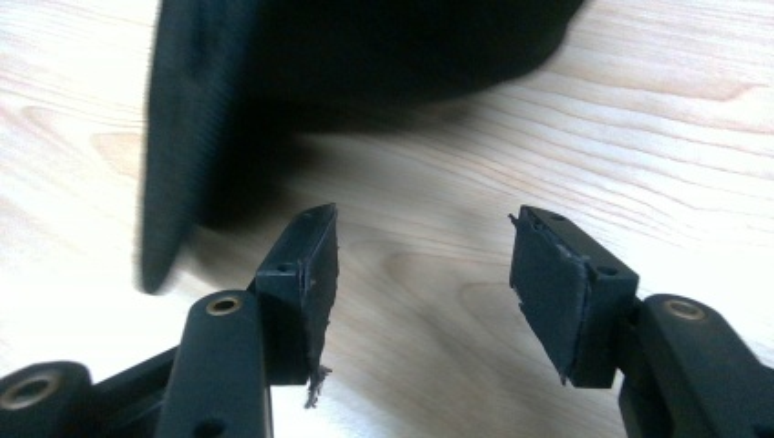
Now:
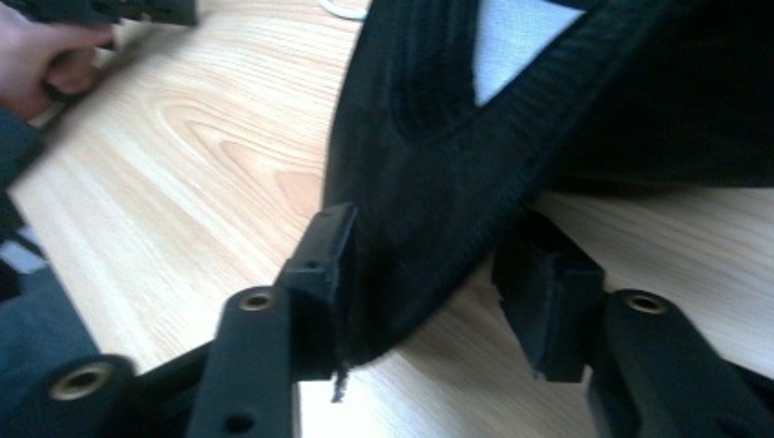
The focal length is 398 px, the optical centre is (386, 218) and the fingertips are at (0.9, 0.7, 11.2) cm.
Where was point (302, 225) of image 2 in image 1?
[122, 183]
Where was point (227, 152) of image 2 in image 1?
[32, 118]
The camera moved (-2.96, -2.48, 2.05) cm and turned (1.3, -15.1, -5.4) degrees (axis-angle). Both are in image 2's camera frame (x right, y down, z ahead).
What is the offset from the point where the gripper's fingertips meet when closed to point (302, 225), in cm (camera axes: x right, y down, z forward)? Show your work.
In image 1: (122, 183)
Lens distortion: small
Without the rotation = (122, 183) rotated by (-1.3, 15.1, 5.4) degrees = (257, 179)
Parallax in y = 179 - 225 = -46 px
Pixels from centre = 179 - 218 = -39 px
Depth = (focal length * move down - pixels from centre * move ahead) / parallax = (398 * (-2.48) - (-39) * 2.05) / (-46) = (-987.04 - (-79.95)) / (-46) = -907.09 / (-46) = 19.7 cm
Right of the camera = (x - centre x) * depth / focal length = (302 - 386) * 19.7 / 398 = -4.2 cm
Down from the camera = (y - centre y) * depth / focal length = (225 - 218) * 19.7 / 398 = 0.3 cm
Offset = (right, down, depth) - fingertips = (-4.2, 0.3, 19.7) - (0.9, 0.7, 11.2) = (-5.1, -0.4, 8.5) cm
Would closing now pinch that exact spot? no
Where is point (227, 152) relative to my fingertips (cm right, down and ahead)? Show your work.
In image 1: (32, 118)
Lens distortion: small
Without the rotation = (32, 118) rotated by (-1.3, 15.1, 5.4) degrees = (196, 120)
Parallax in y = 120 - 152 = -32 px
Pixels from centre = 120 - 218 = -98 px
Depth = (focal length * move down - pixels from centre * move ahead) / parallax = (398 * (-2.48) - (-98) * 2.05) / (-32) = (-987.04 - (-200.9)) / (-32) = -786.14 / (-32) = 24.6 cm
Right of the camera = (x - centre x) * depth / focal length = (227 - 386) * 24.6 / 398 = -9.8 cm
Down from the camera = (y - centre y) * depth / focal length = (152 - 218) * 24.6 / 398 = -4.1 cm
Offset = (right, down, depth) - fingertips = (-9.8, -4.1, 24.6) - (0.9, 0.7, 11.2) = (-10.7, -4.8, 13.4) cm
Would closing now pinch that exact spot? no
